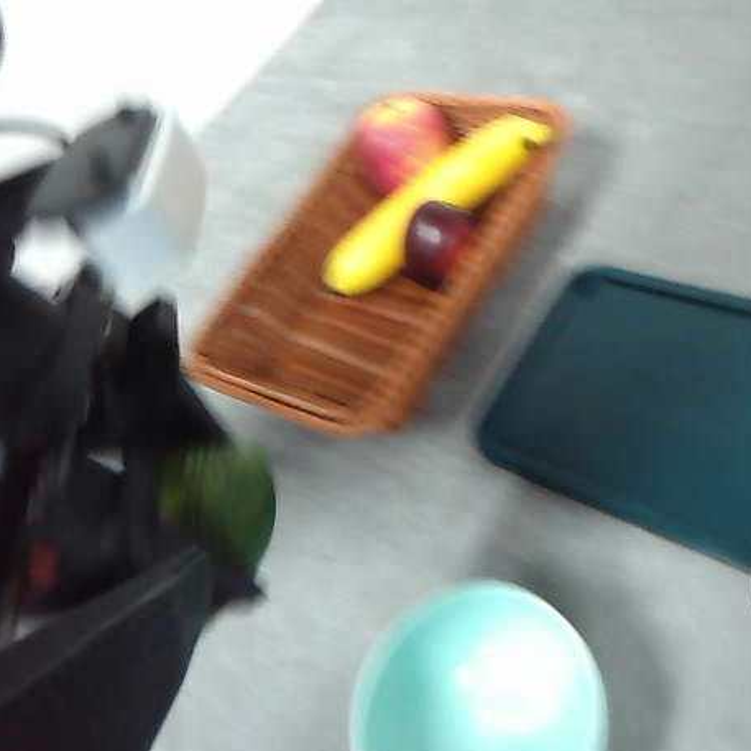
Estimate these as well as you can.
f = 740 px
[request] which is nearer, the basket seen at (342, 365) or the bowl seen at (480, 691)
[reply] The bowl.
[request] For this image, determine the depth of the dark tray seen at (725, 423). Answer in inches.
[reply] About 17.0 inches.
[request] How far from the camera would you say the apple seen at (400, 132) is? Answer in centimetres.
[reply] About 56.8 centimetres.
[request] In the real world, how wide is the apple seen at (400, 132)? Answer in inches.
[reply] About 3.0 inches.
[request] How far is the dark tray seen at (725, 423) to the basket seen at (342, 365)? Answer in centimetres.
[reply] About 27.7 centimetres.
